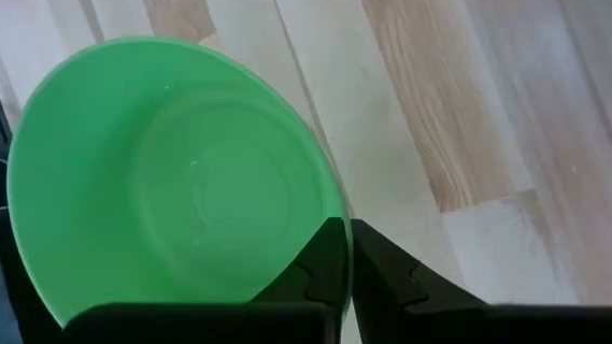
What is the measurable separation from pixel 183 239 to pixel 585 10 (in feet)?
0.651

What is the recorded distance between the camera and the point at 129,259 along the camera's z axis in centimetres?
15.0

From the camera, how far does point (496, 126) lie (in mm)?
163

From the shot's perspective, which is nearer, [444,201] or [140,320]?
[140,320]

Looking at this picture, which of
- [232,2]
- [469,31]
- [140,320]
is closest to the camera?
[140,320]

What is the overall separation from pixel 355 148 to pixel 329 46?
5.8cm

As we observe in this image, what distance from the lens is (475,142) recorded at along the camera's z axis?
0.550 ft

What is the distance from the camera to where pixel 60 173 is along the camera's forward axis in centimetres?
13.6

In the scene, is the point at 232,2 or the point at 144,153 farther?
the point at 232,2

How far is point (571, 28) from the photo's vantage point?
0.148 m

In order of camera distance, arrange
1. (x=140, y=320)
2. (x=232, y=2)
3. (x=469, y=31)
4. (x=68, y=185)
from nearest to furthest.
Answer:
(x=140, y=320), (x=68, y=185), (x=469, y=31), (x=232, y=2)

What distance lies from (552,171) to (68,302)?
0.210 metres

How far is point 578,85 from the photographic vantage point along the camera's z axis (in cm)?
14.9

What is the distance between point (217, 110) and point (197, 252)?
0.206 feet

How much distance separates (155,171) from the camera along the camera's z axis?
0.152 metres

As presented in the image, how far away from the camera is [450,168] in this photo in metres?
0.174

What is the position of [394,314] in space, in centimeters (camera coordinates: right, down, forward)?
(1.6, 2.6, 6.3)

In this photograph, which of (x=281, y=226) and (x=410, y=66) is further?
(x=410, y=66)

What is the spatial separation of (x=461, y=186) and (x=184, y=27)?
0.195m

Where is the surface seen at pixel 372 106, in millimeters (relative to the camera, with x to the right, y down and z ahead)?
(35, -34, 186)

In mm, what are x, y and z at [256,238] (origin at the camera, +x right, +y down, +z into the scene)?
(-21, 28, 148)

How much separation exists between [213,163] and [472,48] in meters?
0.131

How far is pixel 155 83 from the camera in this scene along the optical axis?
0.428 ft
